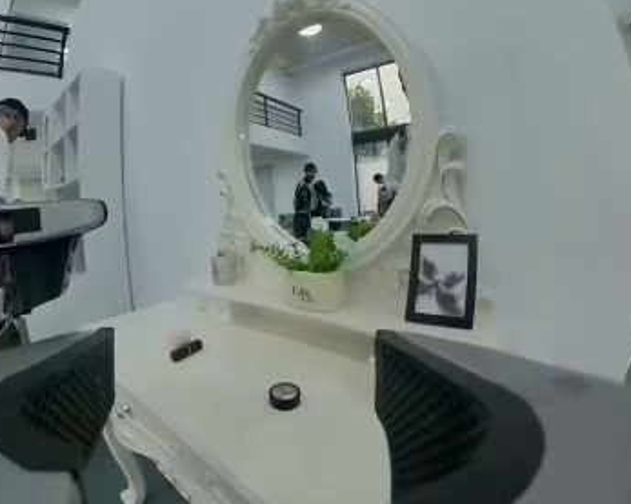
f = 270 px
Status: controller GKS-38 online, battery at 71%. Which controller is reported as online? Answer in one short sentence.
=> The controller online is GKS-38.
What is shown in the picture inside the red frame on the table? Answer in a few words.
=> The frame is black; a dark flower-like shape.
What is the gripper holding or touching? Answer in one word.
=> Nothing
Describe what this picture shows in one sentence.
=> A dressing table with an ornate oval mirror, a potted plant, a framed picture, a brush and a small round container, seen from between two gripper jaws.
checking depth order, the spot at pixel (471,173) or the spot at pixel (235,450) nearer the camera?
=> the spot at pixel (235,450)
Which lies at a shorter distance from the camera: the compact seen at (286,393) or the point seen at (186,348)?
=> the compact
Depth comparison between the spot at pixel (246,350) and the spot at pixel (266,171): which is farther?
=> the spot at pixel (266,171)
Distance of the spot at pixel (66,44) from the lens? A rough figure will do.
=> 2.01 m
